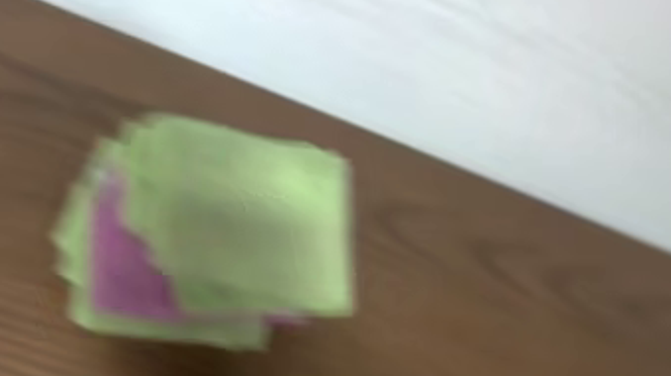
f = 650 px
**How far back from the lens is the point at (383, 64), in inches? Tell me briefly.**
The point at (383, 64) appears at a camera distance of 26.1 inches.

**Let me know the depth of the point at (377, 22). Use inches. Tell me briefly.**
The camera sees the point at (377, 22) at a depth of 24.8 inches.

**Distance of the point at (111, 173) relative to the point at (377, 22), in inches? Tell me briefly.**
The distance of the point at (377, 22) from the point at (111, 173) is about 11.8 inches.

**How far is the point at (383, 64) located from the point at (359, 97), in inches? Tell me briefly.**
The distance of the point at (383, 64) from the point at (359, 97) is about 1.7 inches.

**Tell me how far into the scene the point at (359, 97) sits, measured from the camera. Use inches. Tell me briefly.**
Measured from the camera, the point at (359, 97) is 26.8 inches away.

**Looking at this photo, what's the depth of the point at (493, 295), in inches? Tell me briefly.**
Relative to the camera, the point at (493, 295) sits at a depth of 24.6 inches.

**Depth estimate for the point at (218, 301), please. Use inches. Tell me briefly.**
The point at (218, 301) sits 17.1 inches from the camera.

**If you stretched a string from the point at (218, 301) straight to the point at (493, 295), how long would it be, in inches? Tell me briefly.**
Between the point at (218, 301) and the point at (493, 295), the distance is 12.0 inches.

